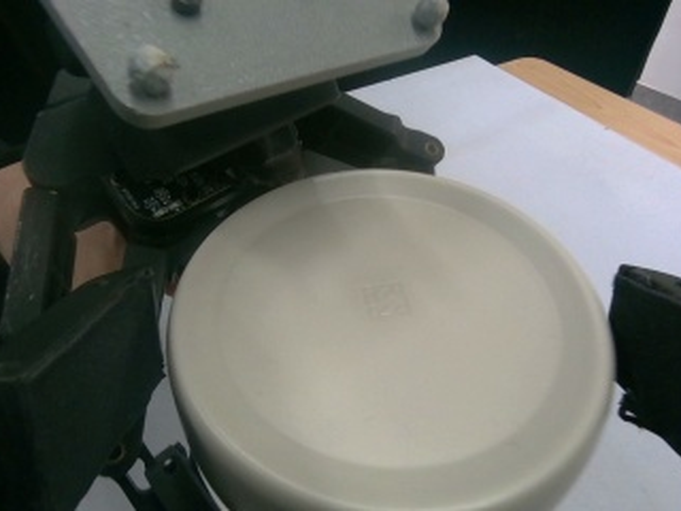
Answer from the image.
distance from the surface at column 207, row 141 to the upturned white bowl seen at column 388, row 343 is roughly 54 mm
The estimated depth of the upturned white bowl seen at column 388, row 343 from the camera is 76 mm.
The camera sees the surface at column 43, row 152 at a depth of 99 mm.
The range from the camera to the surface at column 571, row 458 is 63 mm.
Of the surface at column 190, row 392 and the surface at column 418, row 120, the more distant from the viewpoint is the surface at column 418, row 120.
